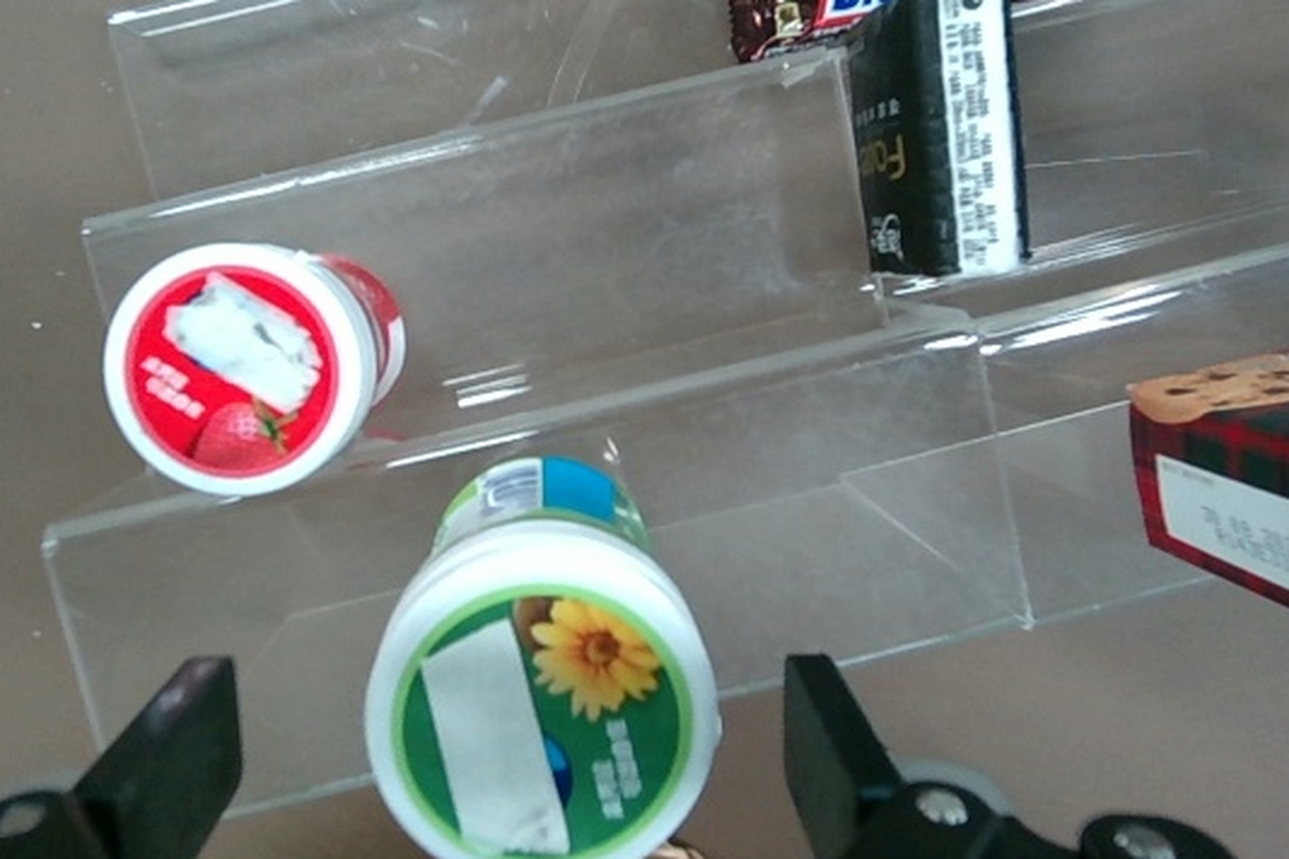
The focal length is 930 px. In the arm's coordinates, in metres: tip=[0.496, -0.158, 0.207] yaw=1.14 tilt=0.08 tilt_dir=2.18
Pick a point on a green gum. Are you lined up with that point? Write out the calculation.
Green gum: at (541, 700)
Spot straight below the gripper: (515, 665)
Error right in the picture ~ 0.004 m
Error up in the picture ~ 0.001 m
Picture right, in the arm's axes = (cos(yaw), sin(yaw)) = (cos(1.14), sin(1.14)) = (0.418, 0.909)
Picture up, in the arm's axes = (-sin(yaw), cos(yaw)) = (-0.909, 0.418)
Move = error right * picture right + error up * picture up = 0.004 * (0.418, 0.909) + 0.001 * (-0.909, 0.418) = (0.001, 0.004) m
Target = tip + move = (0.496, -0.158) + (0.001, 0.004) = (0.497, -0.154) m
Length of the move = sqrt(0.001**2 + 0.004**2) = 0.004 m
Lined up (within 0.02 m)? 0.004 < 0.02, so yes
